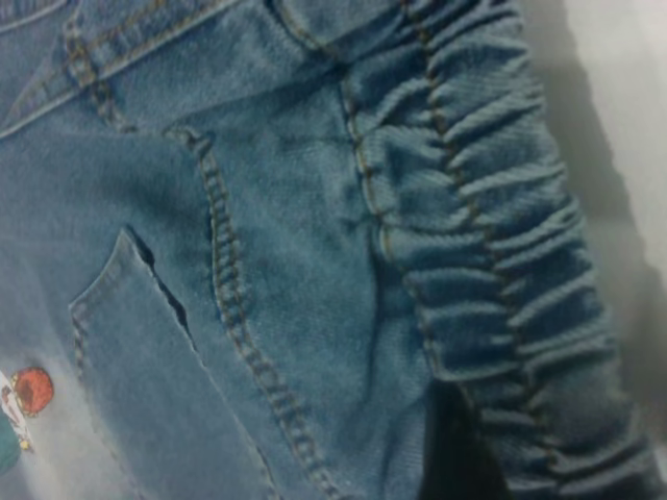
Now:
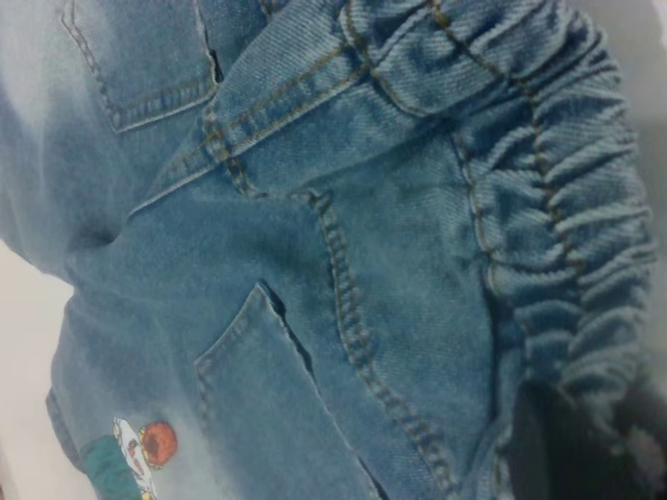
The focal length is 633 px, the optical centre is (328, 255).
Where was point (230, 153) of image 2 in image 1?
[97, 76]
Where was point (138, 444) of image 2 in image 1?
[11, 391]
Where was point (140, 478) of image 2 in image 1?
[16, 426]
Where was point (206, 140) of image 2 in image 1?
[69, 60]
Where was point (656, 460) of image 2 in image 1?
on the gripper
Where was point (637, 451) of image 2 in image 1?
on the gripper
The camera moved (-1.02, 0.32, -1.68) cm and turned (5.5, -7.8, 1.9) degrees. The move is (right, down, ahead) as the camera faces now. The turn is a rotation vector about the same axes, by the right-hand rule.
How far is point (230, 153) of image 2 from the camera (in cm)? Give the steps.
Match in image 1: (97, 76)
Lens distortion: small
With the camera's turn undone = (97, 76) rotated by (-5.5, 7.8, -1.9) degrees = (190, 152)
Parallax in x = 190 − 230 = -40 px
Pixels from centre = 190 − 328 = -138 px
Depth = (focal length × move right − pixels from centre × move ahead) / parallax = (633 × (-1.02) − (-138) × (-1.68)) / (-40) = (-645.66 − 231.84) / (-40) = -877.5 / (-40) = 21.9 cm
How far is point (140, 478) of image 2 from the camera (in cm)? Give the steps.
Match in image 1: (16, 426)
Lens distortion: small
With the camera's turn undone = (16, 426) rotated by (-5.5, 7.8, -1.9) degrees = (116, 490)
Parallax in x = 116 − 140 = -24 px
Pixels from centre = 116 − 328 = -212 px
Depth = (focal length × move right − pixels from centre × move ahead) / parallax = (633 × (-1.02) − (-212) × (-1.68)) / (-24) = (-645.66 − 356.16) / (-24) = -1001.82 / (-24) = 41.7 cm
